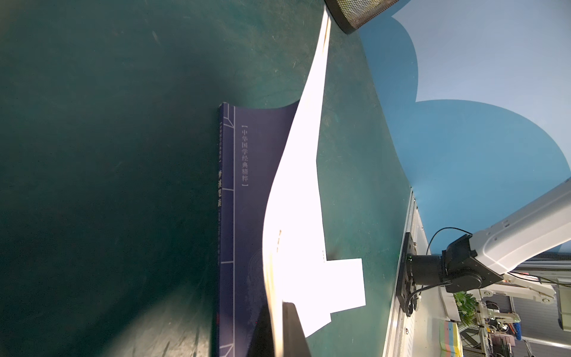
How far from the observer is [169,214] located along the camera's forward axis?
120 millimetres

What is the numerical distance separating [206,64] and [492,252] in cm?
49.4

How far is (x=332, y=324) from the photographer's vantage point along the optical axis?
222 mm

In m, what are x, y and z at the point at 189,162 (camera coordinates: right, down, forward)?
(-0.062, -0.015, 0.134)

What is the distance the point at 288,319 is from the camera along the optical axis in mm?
78

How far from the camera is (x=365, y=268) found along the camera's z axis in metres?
0.305

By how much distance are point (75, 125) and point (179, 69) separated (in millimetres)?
71

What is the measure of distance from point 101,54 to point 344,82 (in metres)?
0.357

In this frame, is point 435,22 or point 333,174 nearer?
point 333,174

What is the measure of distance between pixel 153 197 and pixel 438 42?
0.667 metres

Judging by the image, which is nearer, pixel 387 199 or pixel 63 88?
pixel 63 88

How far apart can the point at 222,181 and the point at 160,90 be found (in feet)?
0.220

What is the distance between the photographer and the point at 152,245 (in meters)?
0.112

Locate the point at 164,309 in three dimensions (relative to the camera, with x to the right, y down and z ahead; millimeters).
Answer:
(-66, 64, 111)

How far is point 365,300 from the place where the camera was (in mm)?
288

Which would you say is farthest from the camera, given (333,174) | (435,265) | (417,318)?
(417,318)

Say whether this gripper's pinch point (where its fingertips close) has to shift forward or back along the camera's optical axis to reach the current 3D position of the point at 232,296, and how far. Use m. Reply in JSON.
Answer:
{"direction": "forward", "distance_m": 0.039}

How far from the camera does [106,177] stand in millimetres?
102

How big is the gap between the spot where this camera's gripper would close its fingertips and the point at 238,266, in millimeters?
55

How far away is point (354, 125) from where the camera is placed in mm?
372

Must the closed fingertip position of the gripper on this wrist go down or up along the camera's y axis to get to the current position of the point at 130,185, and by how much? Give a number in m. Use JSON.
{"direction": "up", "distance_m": 0.051}

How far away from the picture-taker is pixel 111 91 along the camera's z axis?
0.358 feet

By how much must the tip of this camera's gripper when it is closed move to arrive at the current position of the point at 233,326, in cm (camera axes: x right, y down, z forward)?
(-3.2, 3.6, 3.6)

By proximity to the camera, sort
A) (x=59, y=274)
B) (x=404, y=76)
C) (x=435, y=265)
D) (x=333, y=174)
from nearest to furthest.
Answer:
(x=59, y=274) < (x=333, y=174) < (x=435, y=265) < (x=404, y=76)

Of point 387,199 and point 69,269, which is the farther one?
point 387,199

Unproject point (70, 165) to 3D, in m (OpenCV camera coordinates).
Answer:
(-0.100, -0.009, 0.094)
